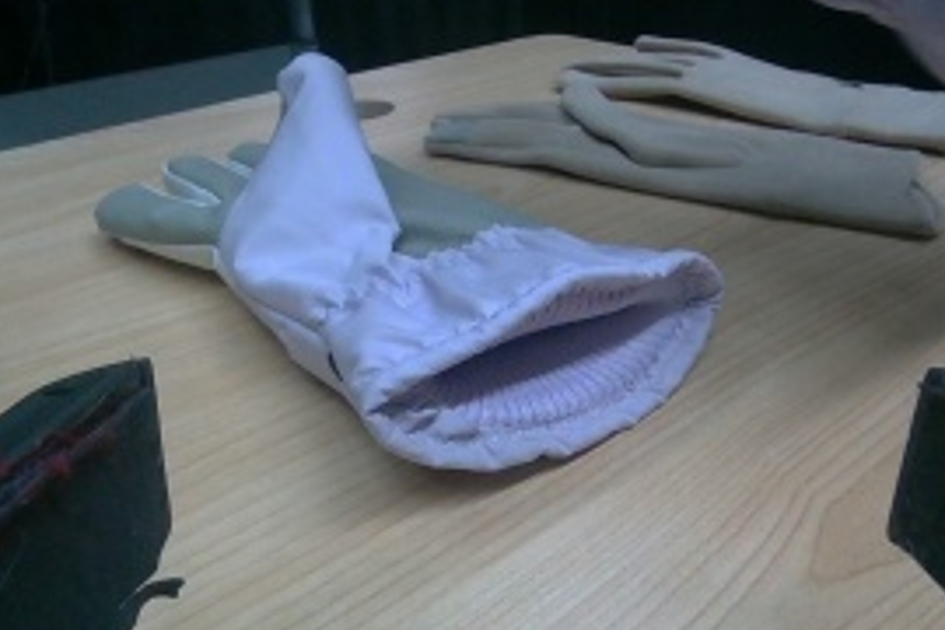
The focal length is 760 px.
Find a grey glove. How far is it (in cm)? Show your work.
Location: (775, 173)
Edges: (476, 112), (924, 193)
Size in pixels = sqrt((924 - 476)^2 + (193 - 112)^2) = 455 px
True size ≈ 22.0 cm
Distance from the camera = focal length * true size / size in pixels = 760 * 22.0 / 455 = 36.7 cm
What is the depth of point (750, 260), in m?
0.29
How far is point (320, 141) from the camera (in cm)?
25.5
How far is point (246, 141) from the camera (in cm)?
44.0
